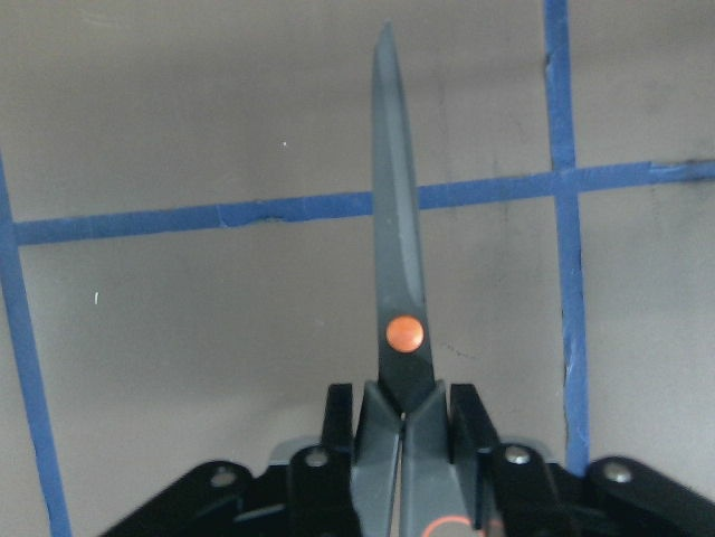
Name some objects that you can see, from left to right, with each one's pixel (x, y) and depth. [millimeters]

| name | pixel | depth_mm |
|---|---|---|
| blue tape | [11, 280] | 223 |
| blue tape | [468, 192] | 222 |
| blue tape | [558, 74] | 216 |
| blue tape | [566, 205] | 223 |

